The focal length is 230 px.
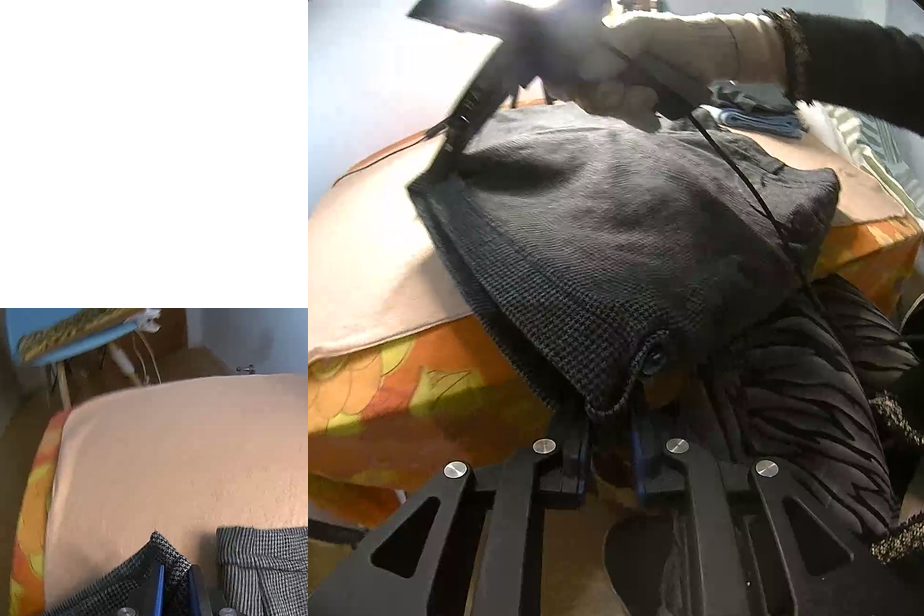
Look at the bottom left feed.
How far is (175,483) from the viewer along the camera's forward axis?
205 mm

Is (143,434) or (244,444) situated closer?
(244,444)

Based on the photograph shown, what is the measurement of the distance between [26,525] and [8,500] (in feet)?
2.575

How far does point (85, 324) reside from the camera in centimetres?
47.9

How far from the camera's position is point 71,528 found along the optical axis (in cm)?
18.8

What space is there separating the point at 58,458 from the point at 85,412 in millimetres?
99

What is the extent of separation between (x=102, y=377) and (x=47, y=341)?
1.696 ft

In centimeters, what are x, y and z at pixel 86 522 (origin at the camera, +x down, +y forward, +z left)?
(5.1, 19.1, 6.1)

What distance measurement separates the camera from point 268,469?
0.201 m

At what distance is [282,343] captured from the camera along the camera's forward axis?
1.948 ft

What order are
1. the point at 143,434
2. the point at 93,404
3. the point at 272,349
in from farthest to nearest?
the point at 272,349 > the point at 93,404 > the point at 143,434

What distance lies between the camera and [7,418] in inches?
51.69

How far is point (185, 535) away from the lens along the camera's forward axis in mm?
167

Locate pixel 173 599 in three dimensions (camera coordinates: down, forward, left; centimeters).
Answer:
(7.2, 10.4, -1.0)

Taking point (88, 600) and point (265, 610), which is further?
point (88, 600)

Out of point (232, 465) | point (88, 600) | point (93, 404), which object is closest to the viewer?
point (88, 600)

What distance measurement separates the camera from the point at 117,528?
18.1cm

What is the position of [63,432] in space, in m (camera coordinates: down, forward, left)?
(-0.046, 0.301, 0.126)

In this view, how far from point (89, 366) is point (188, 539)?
0.966 metres

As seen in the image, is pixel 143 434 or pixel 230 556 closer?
pixel 230 556

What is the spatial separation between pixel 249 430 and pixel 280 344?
60.2cm

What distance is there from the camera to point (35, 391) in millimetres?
1493

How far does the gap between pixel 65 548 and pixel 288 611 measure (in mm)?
182
